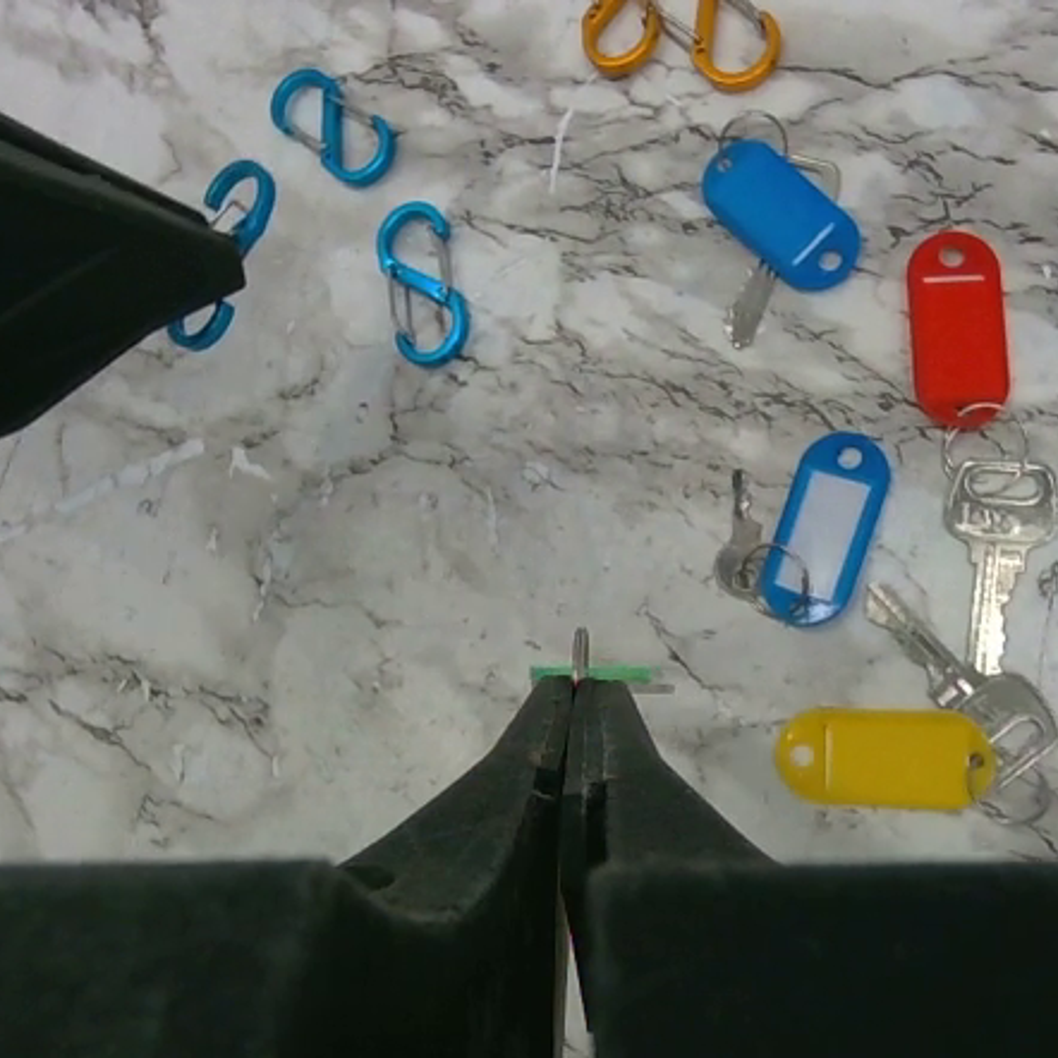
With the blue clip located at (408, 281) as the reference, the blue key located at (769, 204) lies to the right in the picture.
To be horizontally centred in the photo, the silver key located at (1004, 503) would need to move left.
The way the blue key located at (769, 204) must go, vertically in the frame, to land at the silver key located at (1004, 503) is down.
